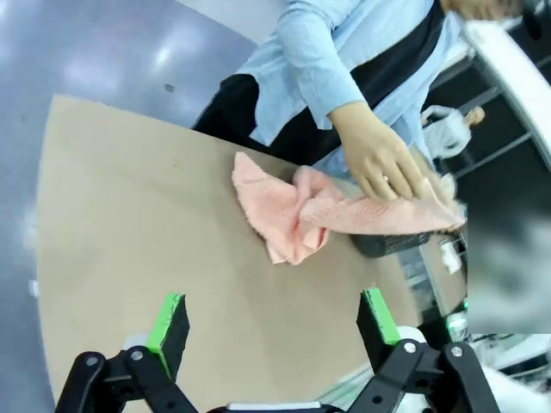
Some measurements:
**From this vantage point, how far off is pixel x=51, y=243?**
346 mm.

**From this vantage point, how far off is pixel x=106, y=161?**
463 mm.

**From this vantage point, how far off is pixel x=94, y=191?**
428 mm.

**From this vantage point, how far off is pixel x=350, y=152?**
460 mm.

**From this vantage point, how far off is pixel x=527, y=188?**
3515 mm.

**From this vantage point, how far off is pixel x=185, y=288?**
477 mm.

